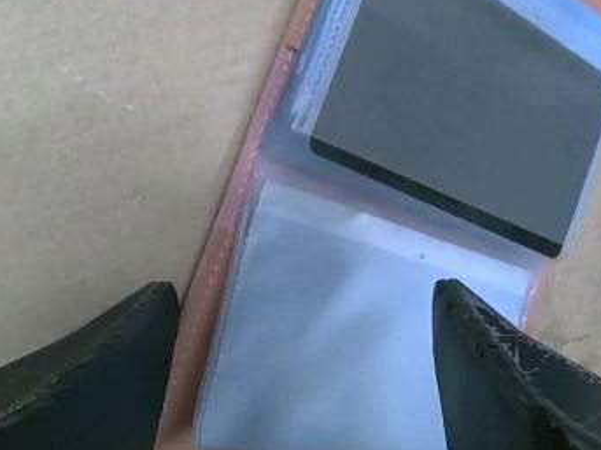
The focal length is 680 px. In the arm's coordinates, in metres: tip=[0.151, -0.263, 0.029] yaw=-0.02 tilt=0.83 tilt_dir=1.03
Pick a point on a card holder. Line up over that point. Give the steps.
Card holder: at (328, 191)
Spot straight below the gripper: (276, 279)
Gap right in the picture ≈ 0.013 m
Gap up in the picture ≈ 0.020 m
Picture right, in the arm's axes = (cos(yaw), sin(yaw)) = (cos(-0.02), sin(-0.02)) = (1.000, -0.020)
Picture up, in the arm's axes = (-sin(yaw), cos(yaw)) = (0.020, 1.000)
Move = gap right · picture right + gap up · picture up = 0.013 · (1.000, -0.020) + 0.020 · (0.020, 1.000) = (0.013, 0.020) m
New position = tip + move = (0.151, -0.263) + (0.013, 0.020) = (0.164, -0.243) m
Distance to move = √(0.013² + 0.020²) = 0.024 m
Lined up to begin with (within 0.02 m)? 0.024 ≥ 0.02, so no
